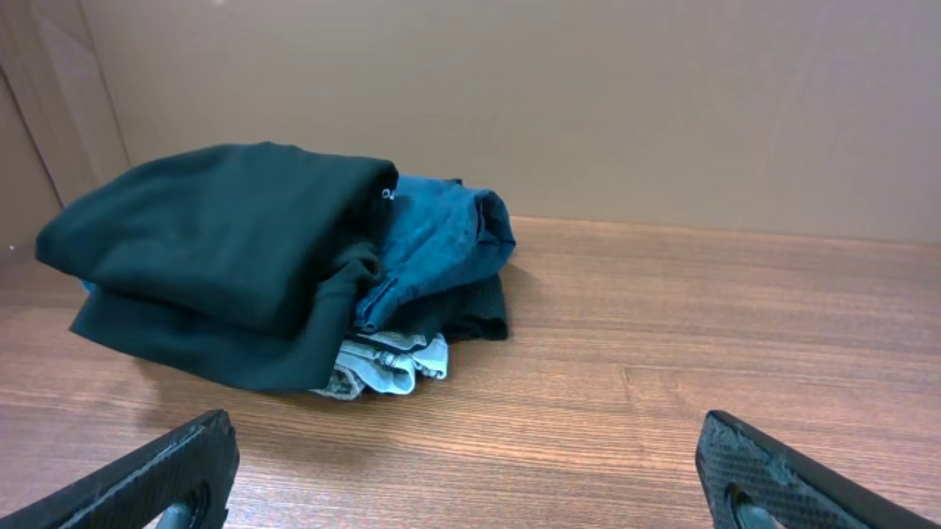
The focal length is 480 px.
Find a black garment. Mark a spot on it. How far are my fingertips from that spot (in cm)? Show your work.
Where the fingertips would meet: at (466, 434), depth ≈ 9.5 cm
Black garment: at (221, 247), depth ≈ 30.4 cm
Ahead = object depth − fingertip depth = 30.4 − 9.5 = 20.9 cm
Right of the fingertips ≈ -15.9 cm
Down from the fingertips ≈ -4.5 cm
Straight-line distance = √(ahead² + right² + down²) = √(20.9² + (-15.9)² + (-4.5)²) = 26.6 cm
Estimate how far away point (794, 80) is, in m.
0.502
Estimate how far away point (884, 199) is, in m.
0.559
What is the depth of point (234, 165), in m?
0.356
